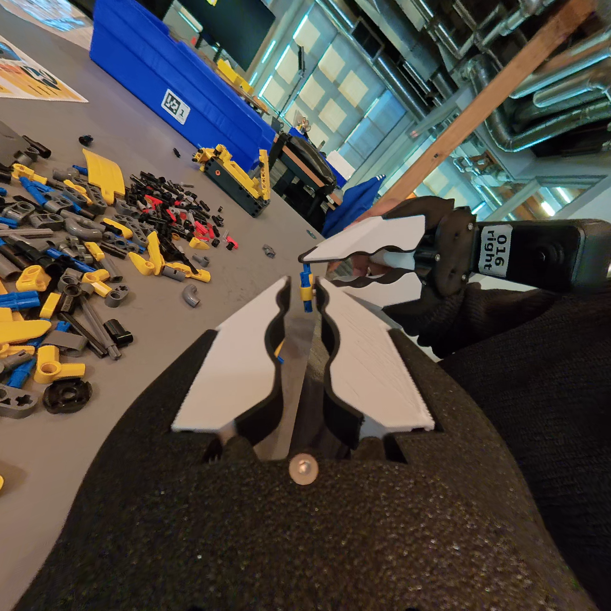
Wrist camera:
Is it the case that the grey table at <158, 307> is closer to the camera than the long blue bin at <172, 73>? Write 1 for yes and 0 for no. 1
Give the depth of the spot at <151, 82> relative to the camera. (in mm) 416 mm
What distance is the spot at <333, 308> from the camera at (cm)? 10.8 cm
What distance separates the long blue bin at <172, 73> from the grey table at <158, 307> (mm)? 446 mm
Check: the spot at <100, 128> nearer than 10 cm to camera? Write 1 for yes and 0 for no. 0
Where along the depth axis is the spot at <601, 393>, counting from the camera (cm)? 20.2 cm
